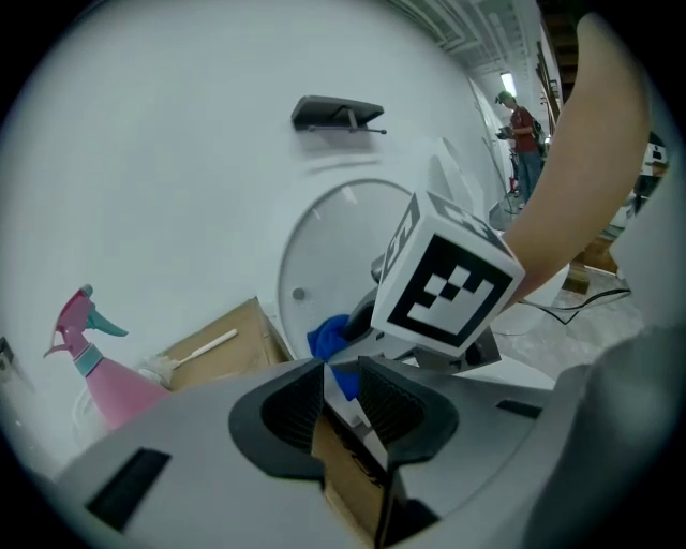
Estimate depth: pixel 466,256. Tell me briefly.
Maybe 2.4 inches.
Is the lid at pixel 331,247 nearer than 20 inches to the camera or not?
Yep.
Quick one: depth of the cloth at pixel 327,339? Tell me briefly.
Close to 7.4 inches.
